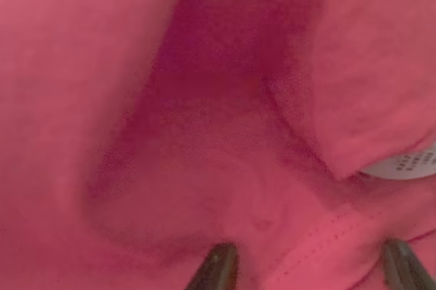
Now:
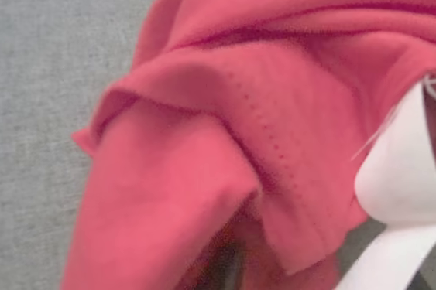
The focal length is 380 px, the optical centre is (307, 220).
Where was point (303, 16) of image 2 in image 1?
out of view
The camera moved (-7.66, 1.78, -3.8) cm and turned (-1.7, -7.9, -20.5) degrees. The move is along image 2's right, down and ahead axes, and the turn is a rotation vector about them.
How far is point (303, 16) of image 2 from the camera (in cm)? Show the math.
Same point in image 1: out of view, so can't triangulate
Depth by eye ≈ 9.4 cm
